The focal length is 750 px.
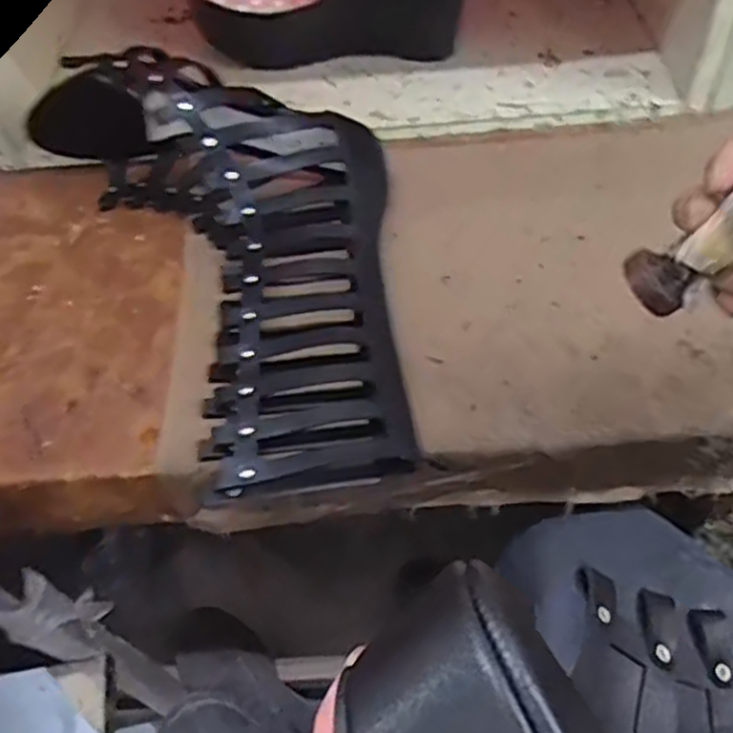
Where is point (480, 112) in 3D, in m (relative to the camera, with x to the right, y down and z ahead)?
(0.096, -0.214, 0.631)

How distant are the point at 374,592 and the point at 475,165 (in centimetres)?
74.0

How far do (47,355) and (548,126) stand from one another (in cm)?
42.9

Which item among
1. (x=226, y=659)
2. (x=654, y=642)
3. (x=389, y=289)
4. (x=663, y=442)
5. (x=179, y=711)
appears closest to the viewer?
(x=654, y=642)

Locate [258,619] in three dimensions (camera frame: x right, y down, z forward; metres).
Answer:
(-0.163, 0.382, 1.121)

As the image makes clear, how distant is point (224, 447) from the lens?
0.452 meters

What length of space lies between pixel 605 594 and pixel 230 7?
0.594 meters

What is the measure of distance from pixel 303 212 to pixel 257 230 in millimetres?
34

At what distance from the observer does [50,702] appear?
0.609 m

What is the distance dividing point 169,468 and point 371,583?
73.3 cm

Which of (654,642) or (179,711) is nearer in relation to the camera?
(654,642)

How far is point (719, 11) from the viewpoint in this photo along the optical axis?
0.551 meters

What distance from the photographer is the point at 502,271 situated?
1.767 ft

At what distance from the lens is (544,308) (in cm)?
51.0

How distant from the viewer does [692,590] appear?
0.457 metres

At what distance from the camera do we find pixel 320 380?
18.22 inches

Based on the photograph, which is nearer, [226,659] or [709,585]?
[709,585]

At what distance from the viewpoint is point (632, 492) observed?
1.632 ft

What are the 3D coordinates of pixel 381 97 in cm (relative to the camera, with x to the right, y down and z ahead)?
(1.3, -23.3, 65.2)

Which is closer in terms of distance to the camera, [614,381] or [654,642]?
[654,642]

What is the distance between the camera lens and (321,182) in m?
0.524

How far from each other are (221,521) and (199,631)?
16.73 inches

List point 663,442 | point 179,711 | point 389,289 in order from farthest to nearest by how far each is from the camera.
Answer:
point 179,711
point 389,289
point 663,442
